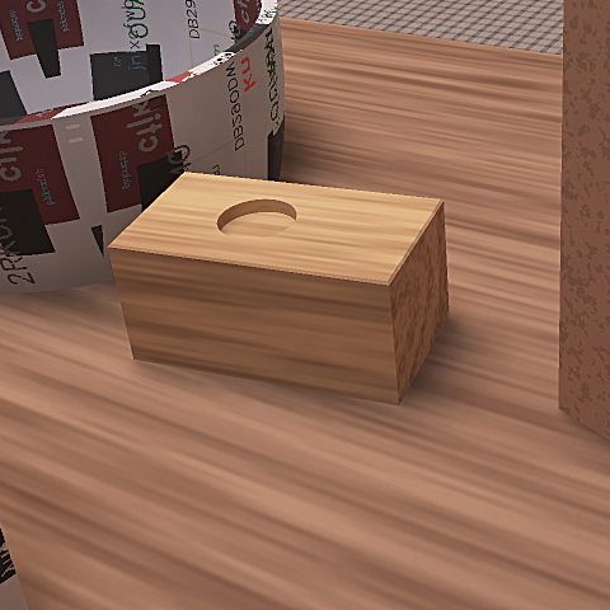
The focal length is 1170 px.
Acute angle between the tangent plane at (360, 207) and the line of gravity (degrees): 90
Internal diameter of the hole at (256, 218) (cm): 1.7
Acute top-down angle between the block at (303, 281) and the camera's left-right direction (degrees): 23
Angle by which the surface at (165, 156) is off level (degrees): 87
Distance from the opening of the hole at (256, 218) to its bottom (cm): 0.3
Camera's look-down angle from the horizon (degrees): 33
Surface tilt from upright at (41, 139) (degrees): 0
